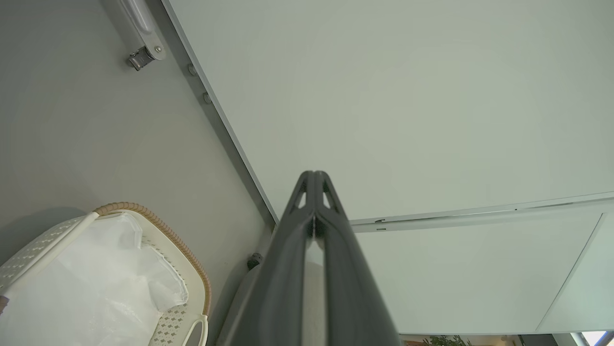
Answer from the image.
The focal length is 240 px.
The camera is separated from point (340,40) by 0.55 m.
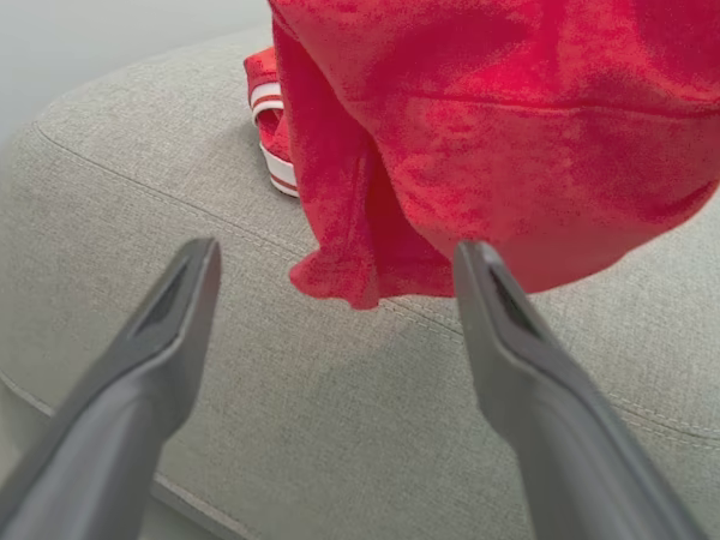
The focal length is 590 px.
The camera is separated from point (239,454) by 0.37 m.
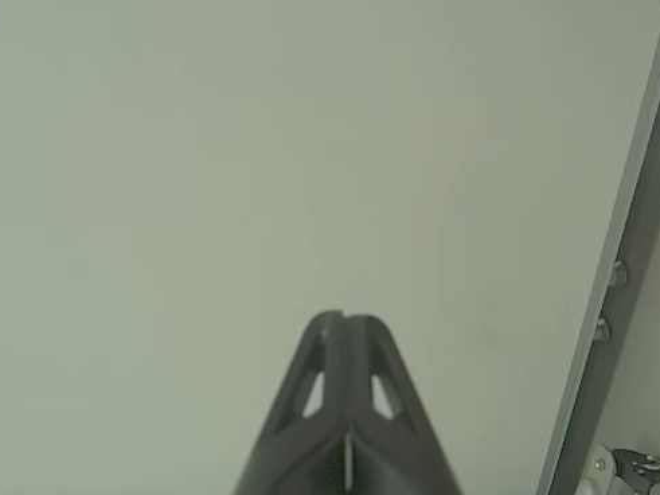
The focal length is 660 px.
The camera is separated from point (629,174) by 0.75 m.
